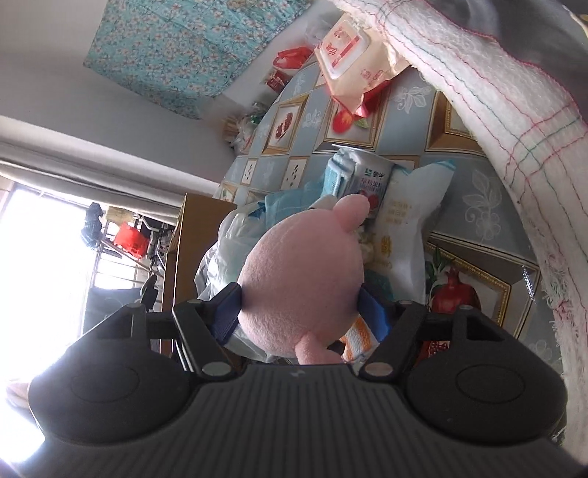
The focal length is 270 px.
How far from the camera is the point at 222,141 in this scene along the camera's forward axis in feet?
6.83

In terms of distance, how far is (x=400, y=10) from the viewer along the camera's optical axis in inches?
8.94

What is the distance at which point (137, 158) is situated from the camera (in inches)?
62.61

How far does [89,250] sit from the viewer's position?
2.39 meters

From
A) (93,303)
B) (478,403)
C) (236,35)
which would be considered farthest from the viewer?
(93,303)

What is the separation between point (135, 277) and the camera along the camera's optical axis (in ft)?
8.61

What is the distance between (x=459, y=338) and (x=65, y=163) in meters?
2.25

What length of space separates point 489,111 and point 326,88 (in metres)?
0.36

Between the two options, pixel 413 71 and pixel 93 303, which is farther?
pixel 93 303

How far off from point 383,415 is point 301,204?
0.31 metres

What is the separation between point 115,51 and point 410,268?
7.610ft

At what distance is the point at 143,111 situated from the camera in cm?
175.9

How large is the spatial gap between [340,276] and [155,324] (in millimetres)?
78

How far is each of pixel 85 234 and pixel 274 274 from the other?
111.34 inches

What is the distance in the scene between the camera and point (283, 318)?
0.380 ft

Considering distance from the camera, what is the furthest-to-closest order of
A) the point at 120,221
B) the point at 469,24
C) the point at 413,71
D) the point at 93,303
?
the point at 120,221, the point at 93,303, the point at 413,71, the point at 469,24

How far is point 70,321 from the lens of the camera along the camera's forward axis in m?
1.99

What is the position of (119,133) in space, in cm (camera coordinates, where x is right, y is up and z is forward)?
(-124.9, 63.9, 155.1)

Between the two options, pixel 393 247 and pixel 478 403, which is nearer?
pixel 478 403

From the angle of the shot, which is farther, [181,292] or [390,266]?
[181,292]

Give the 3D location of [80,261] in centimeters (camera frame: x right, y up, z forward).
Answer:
(-242.8, -40.9, 234.6)

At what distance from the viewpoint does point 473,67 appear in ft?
0.52

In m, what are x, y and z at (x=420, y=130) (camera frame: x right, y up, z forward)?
(0.132, 0.101, 0.264)
